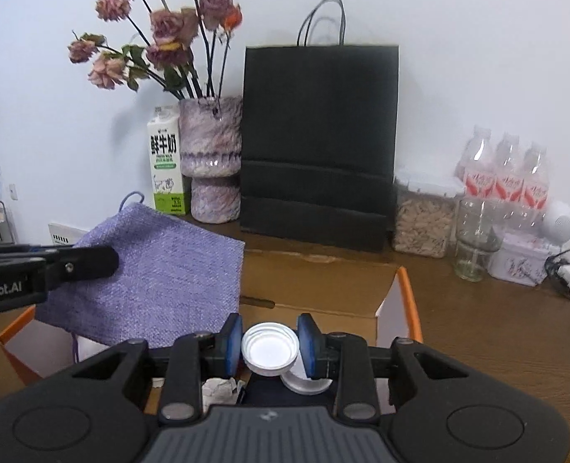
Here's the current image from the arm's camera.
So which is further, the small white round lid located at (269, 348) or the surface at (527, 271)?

The surface at (527, 271).

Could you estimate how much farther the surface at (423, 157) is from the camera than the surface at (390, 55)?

146 millimeters.

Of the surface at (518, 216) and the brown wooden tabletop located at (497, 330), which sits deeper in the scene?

The surface at (518, 216).

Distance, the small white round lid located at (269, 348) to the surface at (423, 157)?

508 millimeters.

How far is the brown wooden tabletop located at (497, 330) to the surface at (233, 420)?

379 millimeters.

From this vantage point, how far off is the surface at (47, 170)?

908 millimeters.

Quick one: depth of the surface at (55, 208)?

970 millimeters.

